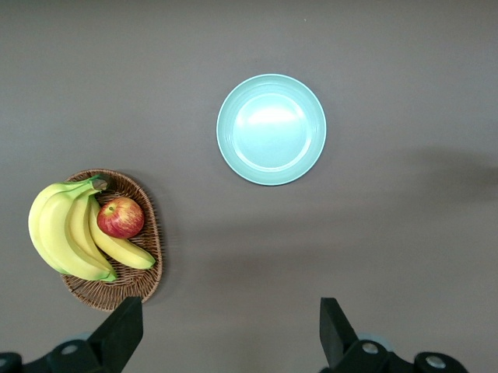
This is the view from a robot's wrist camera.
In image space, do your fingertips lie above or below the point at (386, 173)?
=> In the photo, the fingertips are below the point at (386, 173).
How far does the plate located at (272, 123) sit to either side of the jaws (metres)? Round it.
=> Best guess: 0.05m right.
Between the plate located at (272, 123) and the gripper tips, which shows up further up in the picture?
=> In the picture, the plate located at (272, 123) appears further up.
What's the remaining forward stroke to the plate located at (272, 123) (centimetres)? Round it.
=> 41cm along the approach axis.
